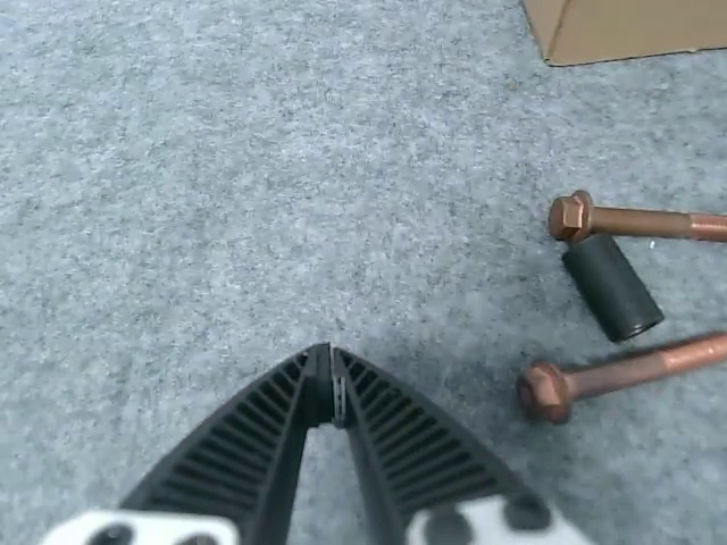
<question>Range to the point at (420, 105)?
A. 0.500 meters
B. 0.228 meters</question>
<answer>B</answer>
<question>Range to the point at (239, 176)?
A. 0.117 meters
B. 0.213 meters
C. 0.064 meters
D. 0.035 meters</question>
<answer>B</answer>
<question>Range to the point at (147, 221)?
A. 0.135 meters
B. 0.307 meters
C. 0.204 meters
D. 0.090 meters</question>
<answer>C</answer>
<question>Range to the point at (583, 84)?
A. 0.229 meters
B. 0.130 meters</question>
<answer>A</answer>
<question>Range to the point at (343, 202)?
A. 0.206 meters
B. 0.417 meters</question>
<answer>A</answer>
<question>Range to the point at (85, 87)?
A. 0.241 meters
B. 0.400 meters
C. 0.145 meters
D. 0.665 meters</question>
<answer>A</answer>
